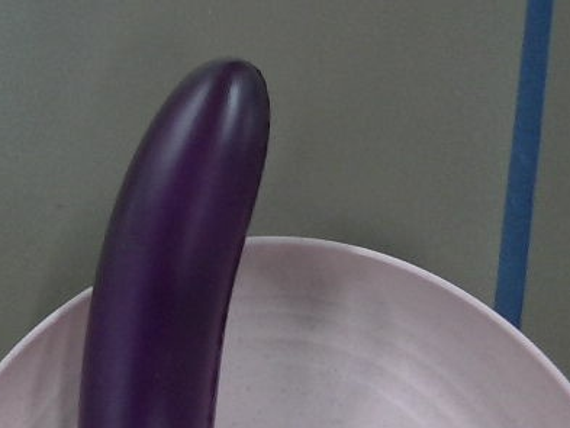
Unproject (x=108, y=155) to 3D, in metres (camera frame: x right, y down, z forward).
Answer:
(-0.071, -0.023, 0.268)

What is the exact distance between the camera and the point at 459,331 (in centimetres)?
22.1

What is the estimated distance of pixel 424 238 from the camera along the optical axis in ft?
0.837

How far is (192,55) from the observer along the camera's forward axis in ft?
0.919

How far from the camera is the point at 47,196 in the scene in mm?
264

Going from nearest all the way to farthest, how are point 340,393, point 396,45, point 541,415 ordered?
point 541,415, point 340,393, point 396,45

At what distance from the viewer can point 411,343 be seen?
0.229 m

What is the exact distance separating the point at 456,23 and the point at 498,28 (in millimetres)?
17

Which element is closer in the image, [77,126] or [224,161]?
[224,161]

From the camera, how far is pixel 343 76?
275mm

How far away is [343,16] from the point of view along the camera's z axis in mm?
283

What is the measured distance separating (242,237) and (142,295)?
0.035 metres

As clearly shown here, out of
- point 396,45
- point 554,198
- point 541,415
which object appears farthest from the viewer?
point 396,45

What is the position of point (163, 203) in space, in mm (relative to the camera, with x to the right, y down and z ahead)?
(-34, -3, 187)

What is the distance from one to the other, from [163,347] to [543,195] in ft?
0.510

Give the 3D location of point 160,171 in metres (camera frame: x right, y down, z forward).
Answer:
(-0.035, -0.012, 0.190)

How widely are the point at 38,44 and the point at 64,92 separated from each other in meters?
0.027

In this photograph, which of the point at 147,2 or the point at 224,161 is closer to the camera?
the point at 224,161

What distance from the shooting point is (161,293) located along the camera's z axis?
18.4cm

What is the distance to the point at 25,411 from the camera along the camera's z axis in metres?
0.214

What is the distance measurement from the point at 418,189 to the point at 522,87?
2.31 inches

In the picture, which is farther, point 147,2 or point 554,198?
point 147,2
